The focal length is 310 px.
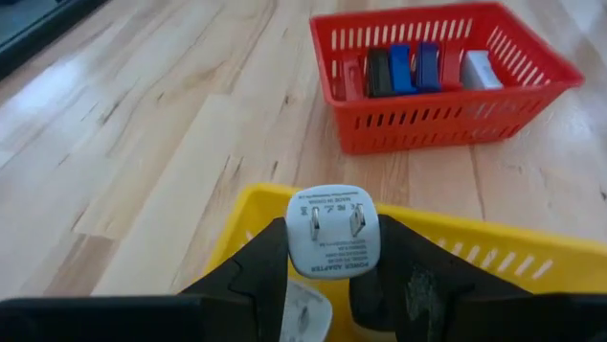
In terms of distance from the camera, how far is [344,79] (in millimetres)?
229

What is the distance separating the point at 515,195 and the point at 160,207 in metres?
0.23

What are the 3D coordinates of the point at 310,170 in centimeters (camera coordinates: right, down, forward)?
(0.5, -0.1, 22.1)

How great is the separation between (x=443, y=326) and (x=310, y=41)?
0.32 metres

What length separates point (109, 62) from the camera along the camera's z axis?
1.080 feet

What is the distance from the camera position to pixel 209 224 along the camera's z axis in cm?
19.7

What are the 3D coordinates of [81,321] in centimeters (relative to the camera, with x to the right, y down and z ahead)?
(-2.5, 1.7, 3.5)

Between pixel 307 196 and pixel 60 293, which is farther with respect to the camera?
pixel 60 293

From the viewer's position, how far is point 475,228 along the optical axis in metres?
0.12

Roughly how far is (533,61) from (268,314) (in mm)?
239

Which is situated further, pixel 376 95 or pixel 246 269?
pixel 376 95

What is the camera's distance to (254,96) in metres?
0.28

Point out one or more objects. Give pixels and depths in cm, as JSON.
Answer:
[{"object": "white plug adapter", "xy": [331, 232], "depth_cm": 9.7}]

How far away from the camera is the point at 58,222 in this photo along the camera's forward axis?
20.4 cm

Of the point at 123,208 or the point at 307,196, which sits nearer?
the point at 307,196

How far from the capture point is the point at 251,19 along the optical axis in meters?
0.38

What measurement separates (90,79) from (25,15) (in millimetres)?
168

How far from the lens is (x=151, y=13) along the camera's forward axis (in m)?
0.40
